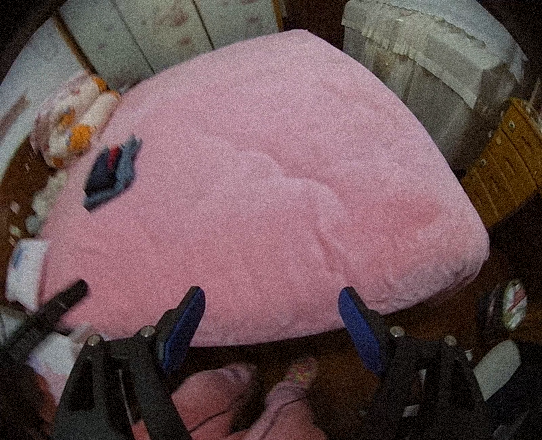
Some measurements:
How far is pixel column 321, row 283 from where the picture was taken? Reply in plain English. Roughly 13.9 inches from the viewpoint.
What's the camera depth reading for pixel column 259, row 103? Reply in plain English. Somewhere near 22.8 inches.
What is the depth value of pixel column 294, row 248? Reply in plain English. 15.0 inches or so.
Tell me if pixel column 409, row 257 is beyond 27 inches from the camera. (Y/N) N
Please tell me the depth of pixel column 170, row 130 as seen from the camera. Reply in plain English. Looks like 24.7 inches.
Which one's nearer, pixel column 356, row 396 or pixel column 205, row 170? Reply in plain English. Pixel column 205, row 170 is in front.
